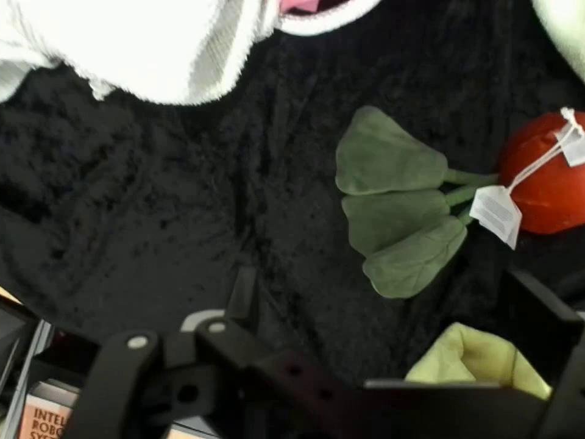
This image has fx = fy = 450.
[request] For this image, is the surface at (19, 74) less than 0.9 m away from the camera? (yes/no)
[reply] yes
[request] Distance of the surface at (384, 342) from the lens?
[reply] The surface at (384, 342) sits about 375 mm away.
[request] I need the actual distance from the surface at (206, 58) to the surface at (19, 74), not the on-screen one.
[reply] Roughly 178 mm.
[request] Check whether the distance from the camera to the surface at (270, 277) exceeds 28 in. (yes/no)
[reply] no
